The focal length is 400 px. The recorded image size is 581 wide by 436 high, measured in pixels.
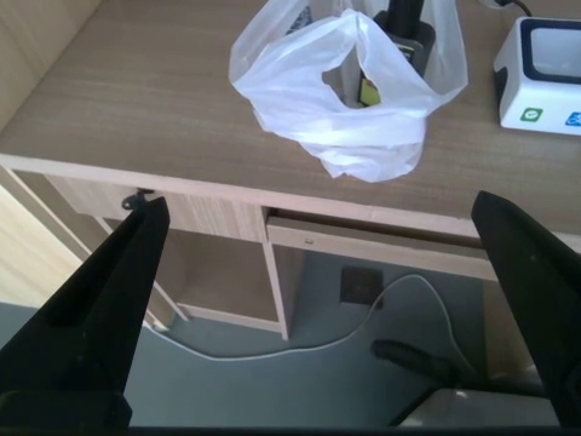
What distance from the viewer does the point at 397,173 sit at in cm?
40.0

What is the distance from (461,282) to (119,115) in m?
0.977

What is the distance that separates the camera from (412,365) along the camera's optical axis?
97.0 cm

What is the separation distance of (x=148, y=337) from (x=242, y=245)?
1.177 feet

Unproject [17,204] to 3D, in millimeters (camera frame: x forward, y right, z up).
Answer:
(515, -366, 18)

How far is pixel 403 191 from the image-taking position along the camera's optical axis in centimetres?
40.7

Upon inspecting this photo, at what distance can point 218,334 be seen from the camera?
1037mm

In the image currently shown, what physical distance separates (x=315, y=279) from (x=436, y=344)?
35.4cm

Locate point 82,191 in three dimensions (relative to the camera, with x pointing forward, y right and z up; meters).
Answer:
(0.509, -0.273, 0.034)

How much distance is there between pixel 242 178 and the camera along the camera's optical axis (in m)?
0.416

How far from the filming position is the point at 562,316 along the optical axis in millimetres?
87

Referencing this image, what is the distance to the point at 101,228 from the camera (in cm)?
65.9

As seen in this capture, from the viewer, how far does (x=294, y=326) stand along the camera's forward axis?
1.042 m

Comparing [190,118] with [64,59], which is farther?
[64,59]

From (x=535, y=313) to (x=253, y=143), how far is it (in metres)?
0.377

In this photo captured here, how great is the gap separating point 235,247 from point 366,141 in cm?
72.3

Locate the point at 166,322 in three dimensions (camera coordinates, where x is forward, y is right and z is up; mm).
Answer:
(1023, -328, -278)

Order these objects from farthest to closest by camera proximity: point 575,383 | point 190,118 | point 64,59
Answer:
point 64,59, point 190,118, point 575,383

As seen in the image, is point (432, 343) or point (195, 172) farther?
point (432, 343)

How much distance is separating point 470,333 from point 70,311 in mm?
1100

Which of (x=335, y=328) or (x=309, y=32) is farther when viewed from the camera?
(x=335, y=328)

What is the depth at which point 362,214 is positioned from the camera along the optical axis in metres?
0.409

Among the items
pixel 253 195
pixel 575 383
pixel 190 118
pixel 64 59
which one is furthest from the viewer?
pixel 64 59
